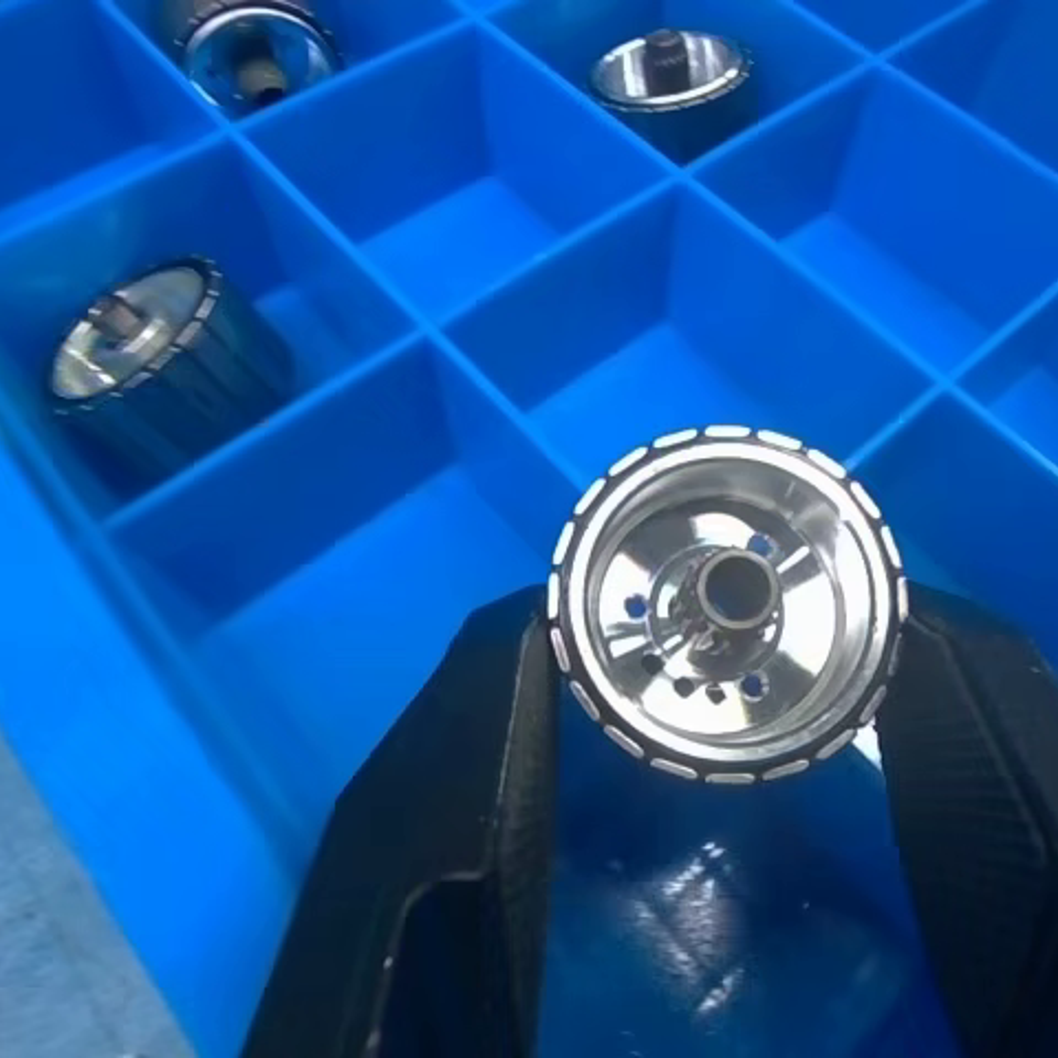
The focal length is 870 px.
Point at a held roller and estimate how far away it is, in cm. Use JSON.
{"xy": [728, 607], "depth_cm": 9.5}
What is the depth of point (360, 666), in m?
0.13
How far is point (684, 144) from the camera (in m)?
0.17
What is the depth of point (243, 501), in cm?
12.6
